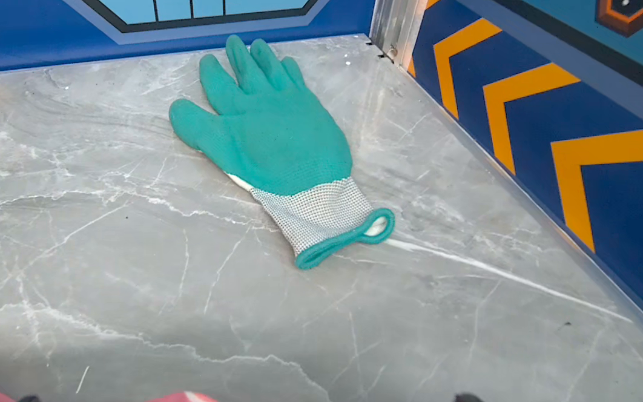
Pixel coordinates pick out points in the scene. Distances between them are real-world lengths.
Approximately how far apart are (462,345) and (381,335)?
3.9 cm

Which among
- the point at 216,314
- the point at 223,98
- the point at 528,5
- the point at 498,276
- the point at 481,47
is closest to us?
the point at 216,314

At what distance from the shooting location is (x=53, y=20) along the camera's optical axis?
14.13 inches

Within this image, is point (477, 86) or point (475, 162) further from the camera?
point (477, 86)

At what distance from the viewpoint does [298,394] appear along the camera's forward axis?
19.2 cm

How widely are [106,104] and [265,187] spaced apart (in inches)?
6.61

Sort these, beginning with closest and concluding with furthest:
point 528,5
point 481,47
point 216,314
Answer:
point 216,314 → point 528,5 → point 481,47

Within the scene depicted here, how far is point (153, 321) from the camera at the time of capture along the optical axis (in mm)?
201

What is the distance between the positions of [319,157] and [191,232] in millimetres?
96

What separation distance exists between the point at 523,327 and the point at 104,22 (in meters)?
0.424

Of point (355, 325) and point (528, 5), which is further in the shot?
point (528, 5)

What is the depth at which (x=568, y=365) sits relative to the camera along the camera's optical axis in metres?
0.224

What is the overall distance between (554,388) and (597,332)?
0.044 metres

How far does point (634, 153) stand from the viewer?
12.04 inches

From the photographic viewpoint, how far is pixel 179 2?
0.399m

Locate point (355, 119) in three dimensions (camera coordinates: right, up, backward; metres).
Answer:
(0.025, 0.064, -0.346)

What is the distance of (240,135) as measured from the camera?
27.7 cm

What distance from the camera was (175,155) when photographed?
28.8 cm

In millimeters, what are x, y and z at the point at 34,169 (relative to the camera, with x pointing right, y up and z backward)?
(-204, 21, -258)

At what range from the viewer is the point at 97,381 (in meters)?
0.178

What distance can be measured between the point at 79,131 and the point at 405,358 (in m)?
0.272

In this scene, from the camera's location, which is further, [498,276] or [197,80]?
[197,80]

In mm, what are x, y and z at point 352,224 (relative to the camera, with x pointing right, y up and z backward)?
(16, -13, -260)
